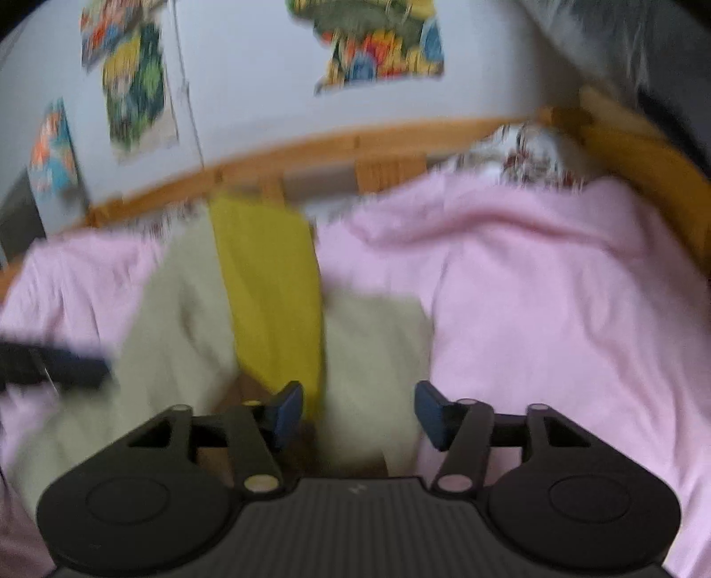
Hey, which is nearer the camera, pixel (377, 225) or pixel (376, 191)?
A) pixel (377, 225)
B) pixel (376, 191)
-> A
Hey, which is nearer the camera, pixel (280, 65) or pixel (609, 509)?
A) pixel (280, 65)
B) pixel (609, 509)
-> B
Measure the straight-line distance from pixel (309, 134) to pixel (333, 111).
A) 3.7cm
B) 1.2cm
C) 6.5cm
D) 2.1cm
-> C
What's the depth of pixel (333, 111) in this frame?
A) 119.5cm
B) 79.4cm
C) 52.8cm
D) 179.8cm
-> C
